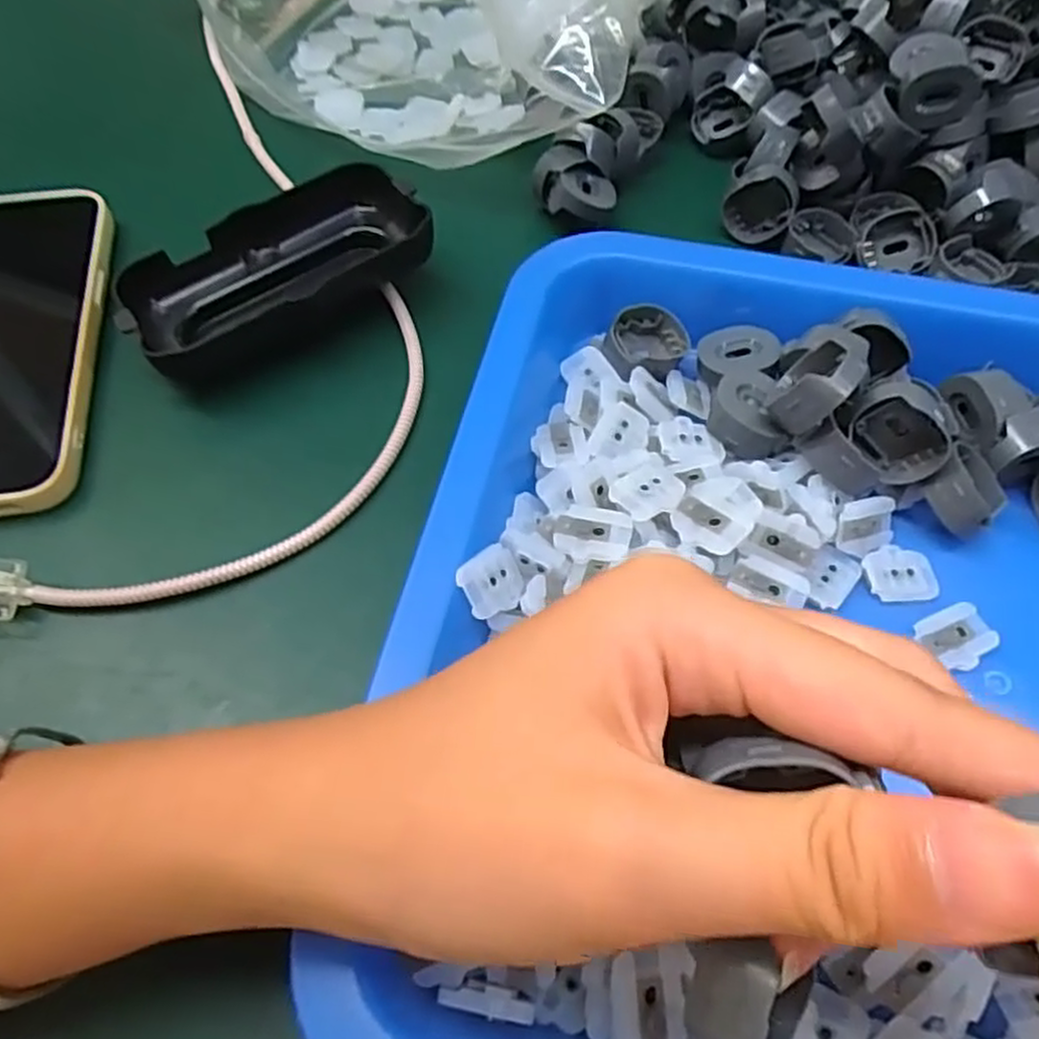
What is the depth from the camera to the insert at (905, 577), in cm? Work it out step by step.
Opposite edges: (864, 573), (935, 574)
True span across the line of sight ≈ 2.1 cm
Span in pixels = √((935 - 864)² + (574 - 573)²) = 71 px
Focal length ≈ 760 px
Depth = focal length × true span / span in pixels = 760 × 2.1 / 71 = 22.5 cm
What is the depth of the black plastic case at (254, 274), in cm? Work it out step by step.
Opposite edges: (142, 351), (429, 207)
True span across the line of sight ≈ 11.6 cm
Span in pixels = √((429 - 142)² + (351 - 207)²) = 321 px
Depth = focal length × true span / span in pixels = 760 × 11.6 / 321 = 27.5 cm
